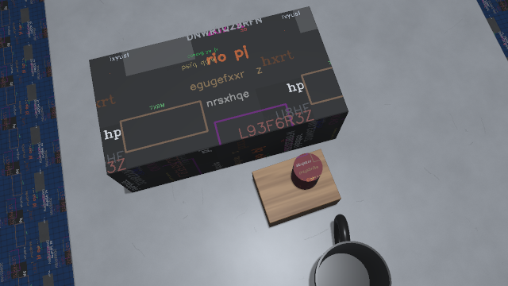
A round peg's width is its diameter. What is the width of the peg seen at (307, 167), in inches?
~1.2 in
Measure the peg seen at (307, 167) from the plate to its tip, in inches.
~1.5 in
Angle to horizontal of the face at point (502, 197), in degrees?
~0 deg
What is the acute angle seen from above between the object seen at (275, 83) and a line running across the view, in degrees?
~15 deg
